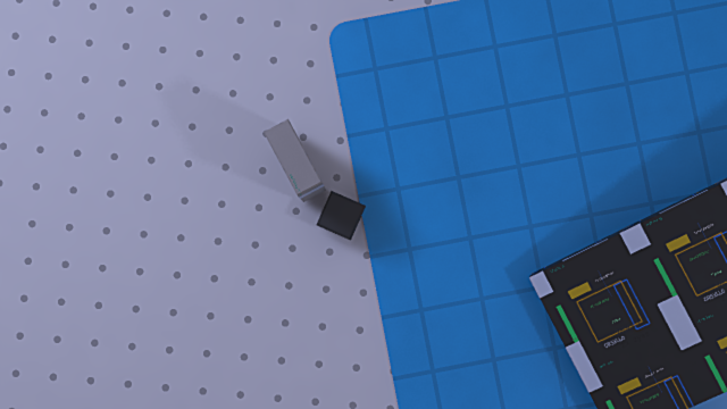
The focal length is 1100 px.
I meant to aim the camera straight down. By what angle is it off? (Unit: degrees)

3 deg.

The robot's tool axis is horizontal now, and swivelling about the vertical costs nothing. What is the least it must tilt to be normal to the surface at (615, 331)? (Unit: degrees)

75 deg.

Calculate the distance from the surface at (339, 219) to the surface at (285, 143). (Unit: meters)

0.071 m.

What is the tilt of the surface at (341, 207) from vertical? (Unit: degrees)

90 deg.

